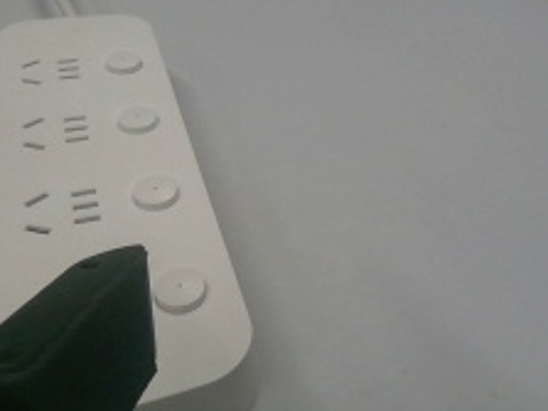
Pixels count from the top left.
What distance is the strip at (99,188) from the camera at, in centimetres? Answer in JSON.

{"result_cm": 18.4}

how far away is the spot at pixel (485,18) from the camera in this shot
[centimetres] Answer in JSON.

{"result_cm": 37.6}

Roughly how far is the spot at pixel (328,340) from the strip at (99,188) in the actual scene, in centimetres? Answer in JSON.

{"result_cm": 9.3}

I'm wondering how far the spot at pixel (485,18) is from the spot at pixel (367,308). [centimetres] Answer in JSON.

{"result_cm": 27.6}

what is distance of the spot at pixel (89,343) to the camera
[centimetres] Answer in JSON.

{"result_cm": 7.0}

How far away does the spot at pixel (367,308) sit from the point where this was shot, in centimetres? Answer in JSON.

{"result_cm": 19.2}

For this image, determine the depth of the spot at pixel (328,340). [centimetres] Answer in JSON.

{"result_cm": 18.1}

